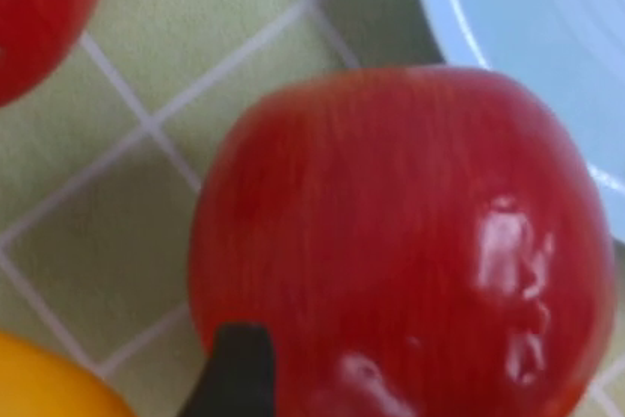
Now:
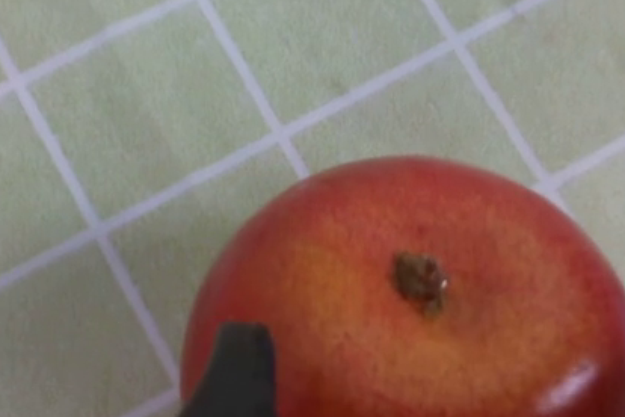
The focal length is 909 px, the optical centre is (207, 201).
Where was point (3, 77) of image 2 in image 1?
out of view
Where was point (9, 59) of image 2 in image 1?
out of view
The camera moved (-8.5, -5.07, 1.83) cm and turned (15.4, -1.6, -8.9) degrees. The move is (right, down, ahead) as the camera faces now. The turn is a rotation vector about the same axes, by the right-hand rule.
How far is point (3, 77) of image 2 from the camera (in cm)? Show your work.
Same point in image 1: out of view, so can't triangulate
Depth by eye ≈ 21.7 cm
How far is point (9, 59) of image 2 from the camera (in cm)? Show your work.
Same point in image 1: out of view, so can't triangulate
Depth by eye ≈ 21.8 cm
